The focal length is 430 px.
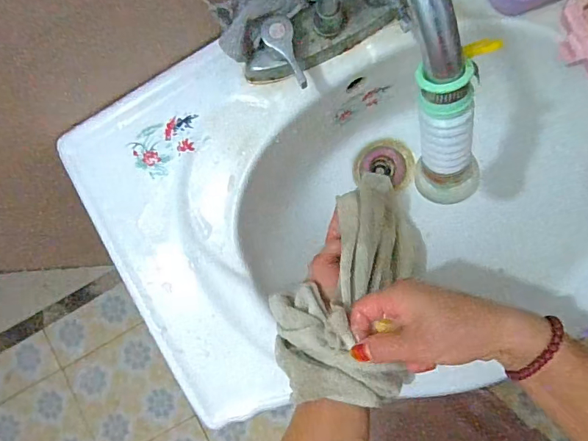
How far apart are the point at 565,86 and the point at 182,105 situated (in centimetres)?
38.7

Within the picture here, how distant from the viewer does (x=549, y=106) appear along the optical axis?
44.8cm

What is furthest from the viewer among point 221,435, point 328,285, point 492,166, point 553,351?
point 221,435

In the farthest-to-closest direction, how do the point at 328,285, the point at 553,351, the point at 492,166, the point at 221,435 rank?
the point at 221,435 > the point at 492,166 > the point at 328,285 > the point at 553,351

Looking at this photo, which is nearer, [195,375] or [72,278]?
[195,375]

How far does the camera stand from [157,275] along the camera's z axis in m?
0.428

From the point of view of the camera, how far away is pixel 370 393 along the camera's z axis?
356 mm

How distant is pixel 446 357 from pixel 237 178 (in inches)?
9.72

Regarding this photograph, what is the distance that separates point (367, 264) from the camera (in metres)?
0.402

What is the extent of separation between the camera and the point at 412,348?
0.304m

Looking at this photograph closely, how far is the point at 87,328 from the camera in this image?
1217mm

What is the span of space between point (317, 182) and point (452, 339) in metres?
0.277

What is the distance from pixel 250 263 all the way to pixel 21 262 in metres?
1.231

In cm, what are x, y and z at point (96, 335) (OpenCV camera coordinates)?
(-56.0, 32.5, 122.2)

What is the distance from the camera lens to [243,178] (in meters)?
0.425

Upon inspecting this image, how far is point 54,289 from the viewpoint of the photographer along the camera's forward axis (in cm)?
123.3

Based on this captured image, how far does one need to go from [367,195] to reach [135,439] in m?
1.119

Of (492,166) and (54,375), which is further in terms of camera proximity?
(54,375)

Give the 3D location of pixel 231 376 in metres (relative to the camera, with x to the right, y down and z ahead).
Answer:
(-0.061, 0.152, 0.421)

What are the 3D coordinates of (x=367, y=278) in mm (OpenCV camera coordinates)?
(68, 53, 395)

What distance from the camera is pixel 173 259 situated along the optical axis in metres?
0.430

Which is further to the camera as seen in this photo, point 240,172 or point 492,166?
point 492,166

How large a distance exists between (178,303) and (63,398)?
3.340 ft
